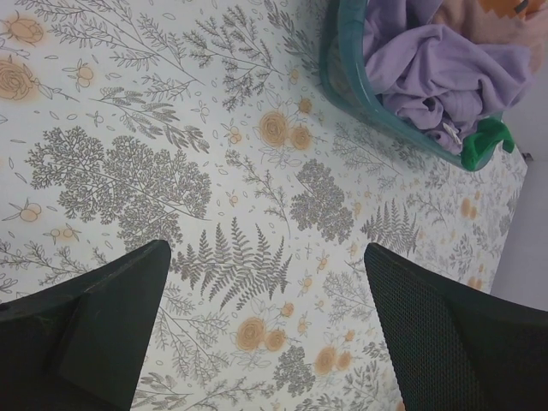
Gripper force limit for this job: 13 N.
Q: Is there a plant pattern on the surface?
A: Yes, the surface is printed with ferns, sprigs and flowers.
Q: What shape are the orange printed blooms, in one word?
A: Round
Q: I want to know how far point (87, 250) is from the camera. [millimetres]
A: 280mm
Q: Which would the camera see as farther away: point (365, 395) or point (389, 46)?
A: point (365, 395)
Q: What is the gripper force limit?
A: The gripper force limit is 13 N.
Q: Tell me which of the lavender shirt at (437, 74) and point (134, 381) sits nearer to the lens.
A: point (134, 381)
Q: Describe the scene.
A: A pale surface printed with grey ferns, leafy sprigs and orange flowers fills most of the view. At the top right is a teal container holding crumpled purple and peach-coloured fabric, with something green at its edge. Two dark gripper fingers reach in from the lower left and lower right.
